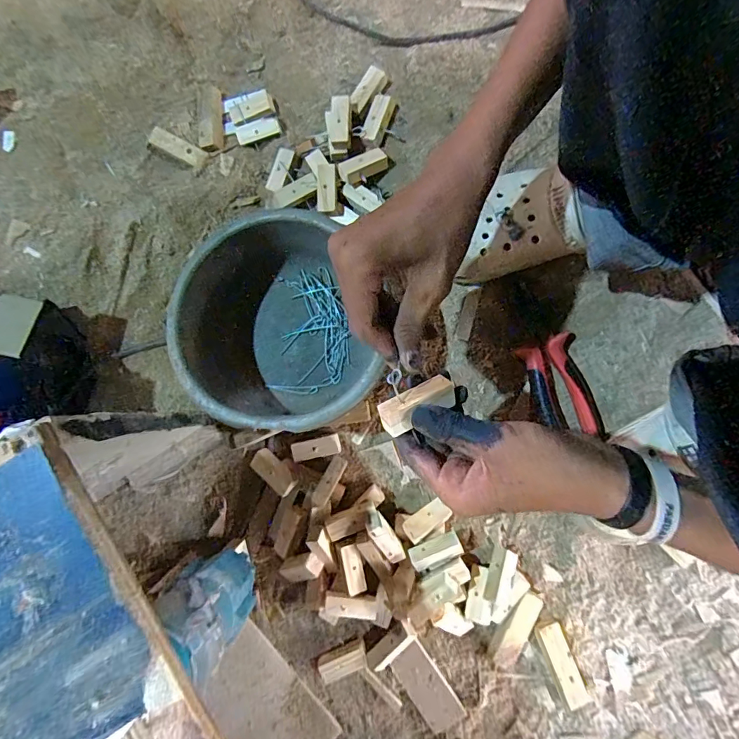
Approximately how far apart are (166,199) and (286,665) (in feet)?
1.815

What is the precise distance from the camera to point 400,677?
18.51 inches

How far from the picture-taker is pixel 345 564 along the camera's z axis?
45.8cm

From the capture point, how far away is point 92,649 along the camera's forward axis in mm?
237

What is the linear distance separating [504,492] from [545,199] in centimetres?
28.1

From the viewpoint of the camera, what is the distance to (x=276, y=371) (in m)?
0.489

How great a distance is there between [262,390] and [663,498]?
36.0cm

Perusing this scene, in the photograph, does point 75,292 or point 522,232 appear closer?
point 522,232

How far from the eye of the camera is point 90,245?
1.693 feet

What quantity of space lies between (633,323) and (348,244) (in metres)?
0.360

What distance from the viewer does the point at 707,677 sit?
0.462m

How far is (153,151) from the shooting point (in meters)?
0.535

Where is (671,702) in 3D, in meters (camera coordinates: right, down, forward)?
(0.297, 0.328, 0.459)

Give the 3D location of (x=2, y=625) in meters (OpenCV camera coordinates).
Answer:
(-0.196, 0.136, 0.237)

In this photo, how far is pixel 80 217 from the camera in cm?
51.6

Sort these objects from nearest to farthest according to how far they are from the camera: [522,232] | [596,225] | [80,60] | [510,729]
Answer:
1. [596,225]
2. [522,232]
3. [510,729]
4. [80,60]

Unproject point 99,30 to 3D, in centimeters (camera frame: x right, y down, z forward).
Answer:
(-33.7, -42.4, 52.4)

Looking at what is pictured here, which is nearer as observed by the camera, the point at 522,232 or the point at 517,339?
the point at 522,232

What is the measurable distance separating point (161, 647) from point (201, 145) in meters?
0.515

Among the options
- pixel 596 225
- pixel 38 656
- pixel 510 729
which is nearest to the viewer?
pixel 38 656

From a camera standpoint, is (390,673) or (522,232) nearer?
(522,232)

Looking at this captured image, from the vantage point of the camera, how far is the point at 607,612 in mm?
471

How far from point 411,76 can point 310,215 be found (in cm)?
22.5
